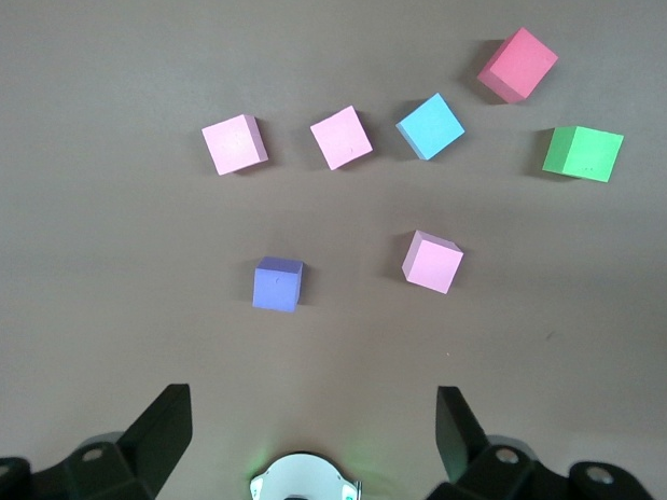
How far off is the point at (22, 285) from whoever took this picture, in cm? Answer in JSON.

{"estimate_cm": 67.5}

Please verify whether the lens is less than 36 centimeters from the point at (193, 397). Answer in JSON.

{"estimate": false}

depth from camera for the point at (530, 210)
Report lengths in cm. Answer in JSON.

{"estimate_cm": 60.5}

